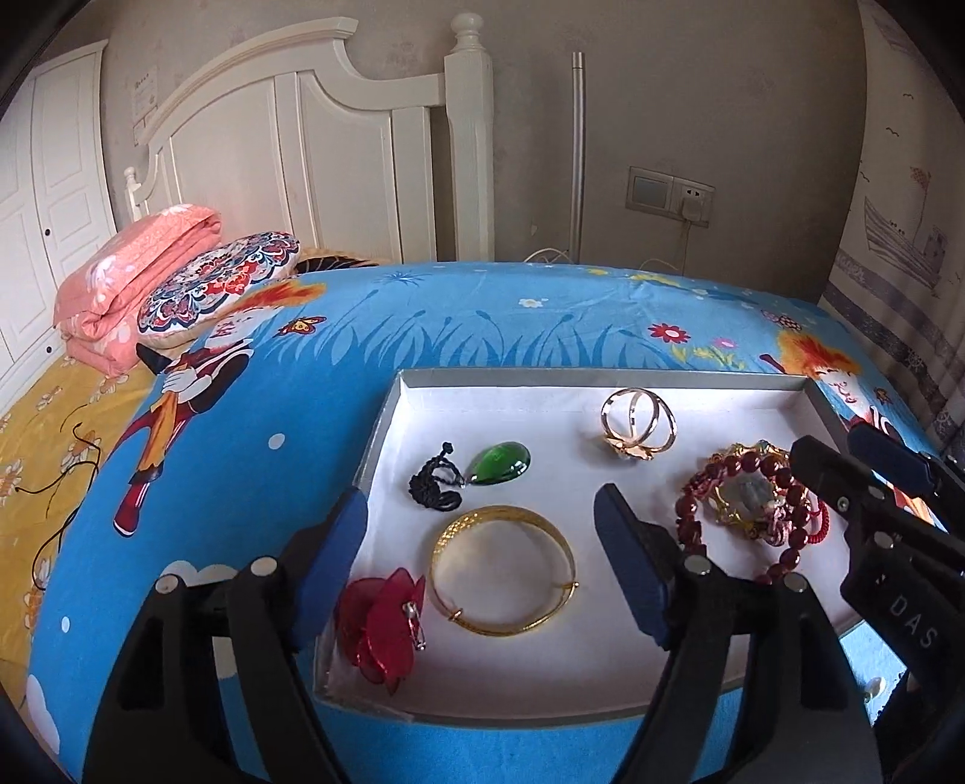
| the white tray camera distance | 11.5cm |
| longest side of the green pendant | 3.4cm |
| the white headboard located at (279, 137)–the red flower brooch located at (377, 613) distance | 99.6cm |
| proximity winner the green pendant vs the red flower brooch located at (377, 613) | The red flower brooch |
